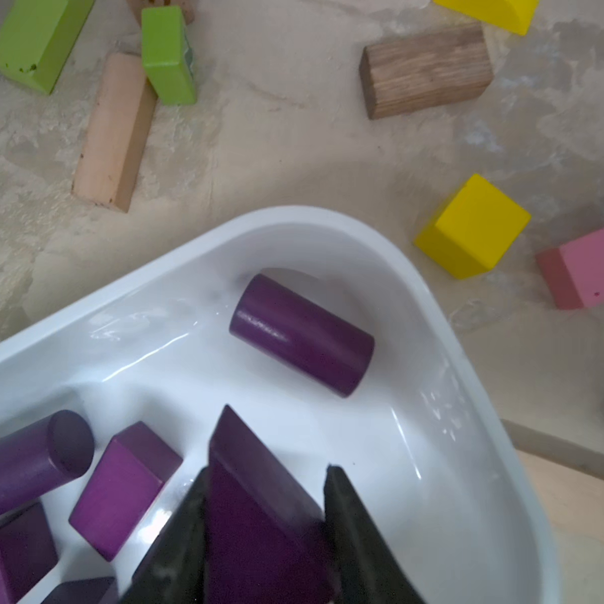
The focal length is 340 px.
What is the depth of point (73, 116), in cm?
19.7
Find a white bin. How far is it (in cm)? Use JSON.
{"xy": [135, 355], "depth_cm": 18.0}
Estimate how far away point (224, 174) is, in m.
0.189
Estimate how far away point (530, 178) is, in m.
0.180
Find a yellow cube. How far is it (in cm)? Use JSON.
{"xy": [474, 229], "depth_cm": 14.9}
